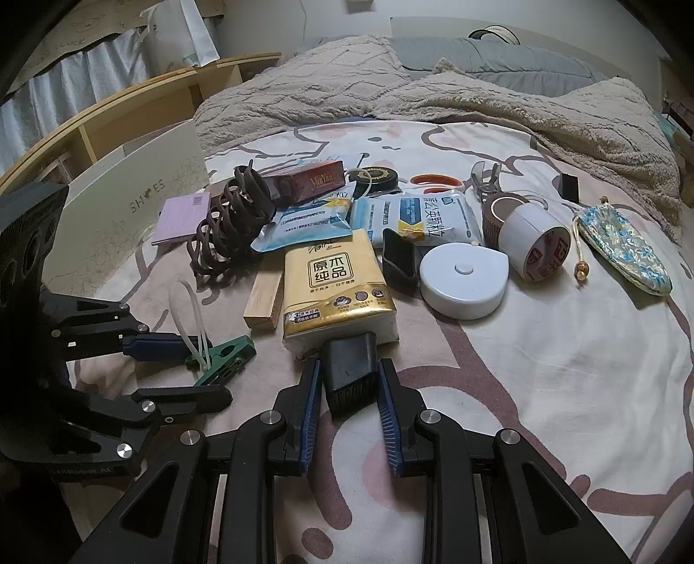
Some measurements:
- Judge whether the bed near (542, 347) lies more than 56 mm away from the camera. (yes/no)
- Yes
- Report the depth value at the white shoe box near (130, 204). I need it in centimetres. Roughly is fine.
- That's 24 cm.
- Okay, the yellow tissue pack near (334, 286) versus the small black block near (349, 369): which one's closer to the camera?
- The small black block, it seems.
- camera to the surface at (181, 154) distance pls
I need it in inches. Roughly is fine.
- 11 in, roughly.
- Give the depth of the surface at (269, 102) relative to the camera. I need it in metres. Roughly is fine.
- Close to 0.50 m.
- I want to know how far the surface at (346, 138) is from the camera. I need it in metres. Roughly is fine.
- That's 0.40 m.
